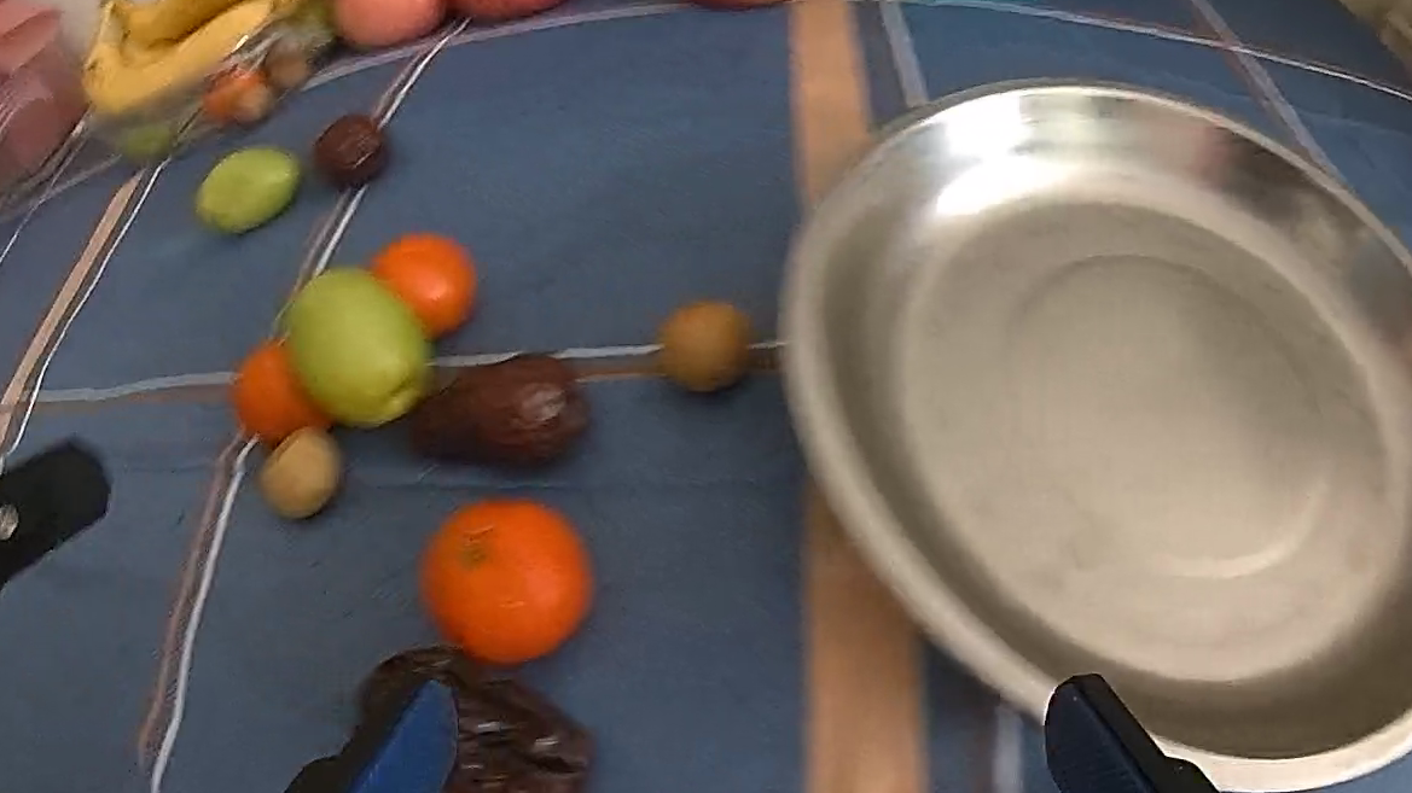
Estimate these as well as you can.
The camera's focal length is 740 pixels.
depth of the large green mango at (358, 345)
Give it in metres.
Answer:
0.18 metres
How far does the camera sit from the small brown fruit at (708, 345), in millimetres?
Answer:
192 millimetres
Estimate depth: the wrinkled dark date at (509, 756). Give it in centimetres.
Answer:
14 centimetres
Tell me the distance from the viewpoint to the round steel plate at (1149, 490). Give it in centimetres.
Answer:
18 centimetres
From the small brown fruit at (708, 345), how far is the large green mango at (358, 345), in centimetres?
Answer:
9 centimetres
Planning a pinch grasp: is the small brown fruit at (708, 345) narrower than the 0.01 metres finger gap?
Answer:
no
